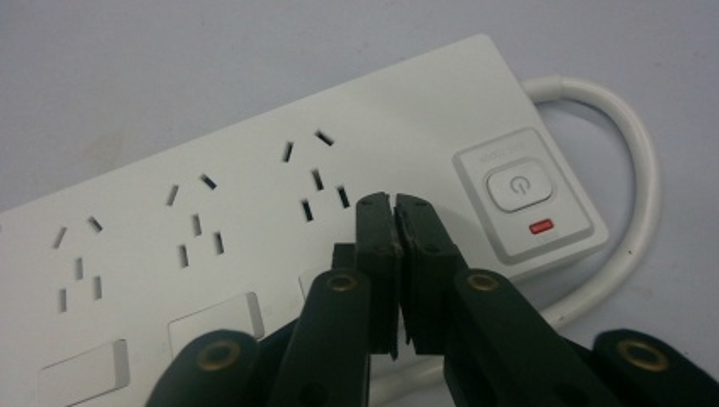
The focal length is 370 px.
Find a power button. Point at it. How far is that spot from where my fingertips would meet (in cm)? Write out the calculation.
Where the fingertips would meet: at (388, 224), depth ≈ 11.2 cm
Power button: at (519, 183), depth ≈ 11.1 cm
Ahead = object depth - fingertip depth = 11.1 - 11.2 = -0.1 cm
Right of the fingertips ≈ 4.0 cm
Down from the fingertips ≈ -1.2 cm
Distance = √(ahead² + right² + down²) = √((-0.1)² + 4.0² + (-1.2)²) = 4.2 cm
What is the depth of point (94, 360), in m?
0.113
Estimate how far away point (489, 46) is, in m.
0.132
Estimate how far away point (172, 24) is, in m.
0.194
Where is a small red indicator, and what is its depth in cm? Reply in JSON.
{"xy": [543, 224], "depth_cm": 10.7}
